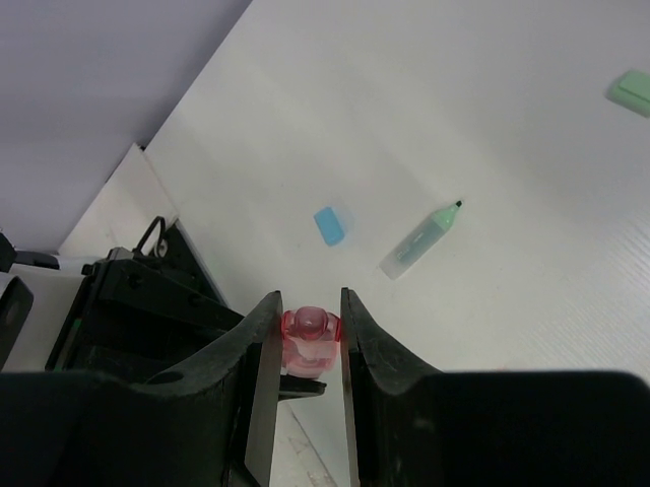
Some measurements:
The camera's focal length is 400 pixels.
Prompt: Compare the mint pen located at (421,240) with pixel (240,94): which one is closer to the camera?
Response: mint pen located at (421,240)

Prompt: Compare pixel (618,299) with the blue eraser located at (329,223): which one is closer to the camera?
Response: pixel (618,299)

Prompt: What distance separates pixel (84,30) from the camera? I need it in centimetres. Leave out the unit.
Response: 51.7

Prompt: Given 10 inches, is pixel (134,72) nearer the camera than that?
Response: no

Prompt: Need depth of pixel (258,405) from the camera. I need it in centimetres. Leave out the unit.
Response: 9.0

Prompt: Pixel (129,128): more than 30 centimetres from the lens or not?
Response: yes

